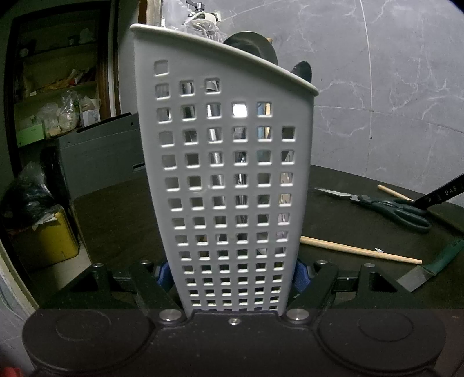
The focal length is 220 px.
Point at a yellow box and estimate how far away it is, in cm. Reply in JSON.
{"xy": [49, 241], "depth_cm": 102.2}
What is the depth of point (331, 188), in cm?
34.8
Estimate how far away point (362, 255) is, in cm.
17.7
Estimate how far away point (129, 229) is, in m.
0.249
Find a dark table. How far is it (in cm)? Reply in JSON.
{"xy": [116, 220], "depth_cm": 27.1}
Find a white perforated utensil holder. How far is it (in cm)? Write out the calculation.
Location: (229, 174)
Edges: (146, 169), (309, 170)
Size in pixels = sqrt((309 - 146)**2 + (170 - 169)**2) = 163 px
Actual size ~ 5.3 cm
Depth = focal length * actual size / size in pixels = 220 * 5.3 / 163 = 7.2 cm
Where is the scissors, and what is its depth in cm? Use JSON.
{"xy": [391, 207], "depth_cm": 25.0}
